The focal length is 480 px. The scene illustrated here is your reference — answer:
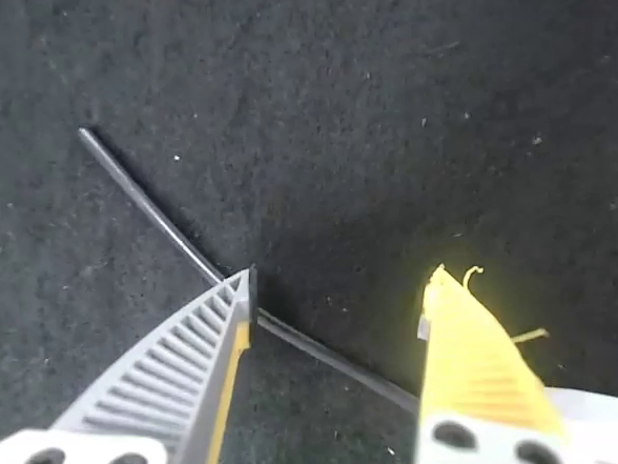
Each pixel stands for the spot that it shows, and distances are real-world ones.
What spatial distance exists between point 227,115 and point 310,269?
0.149ft

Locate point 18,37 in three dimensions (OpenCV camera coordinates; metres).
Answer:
(-0.073, -0.049, 0.118)

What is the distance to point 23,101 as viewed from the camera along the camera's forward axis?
0.12 meters

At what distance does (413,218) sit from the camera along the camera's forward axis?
0.12 meters

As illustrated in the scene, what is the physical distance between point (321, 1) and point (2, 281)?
0.11 meters

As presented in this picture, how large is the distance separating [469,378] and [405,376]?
4.9 centimetres

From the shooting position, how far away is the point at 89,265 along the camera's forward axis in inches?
4.98

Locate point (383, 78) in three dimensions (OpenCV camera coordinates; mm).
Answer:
(19, -39, 120)

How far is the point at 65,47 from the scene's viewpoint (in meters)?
0.12

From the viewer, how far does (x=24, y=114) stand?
121mm

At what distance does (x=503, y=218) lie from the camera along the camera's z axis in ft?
0.41

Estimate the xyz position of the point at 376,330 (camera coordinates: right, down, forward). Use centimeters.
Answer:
(1.8, 2.6, 13.0)

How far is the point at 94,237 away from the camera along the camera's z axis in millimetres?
125

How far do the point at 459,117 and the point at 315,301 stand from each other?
6.1cm

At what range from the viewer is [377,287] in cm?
12.8

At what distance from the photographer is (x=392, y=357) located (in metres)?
0.13

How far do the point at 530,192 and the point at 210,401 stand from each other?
0.09m
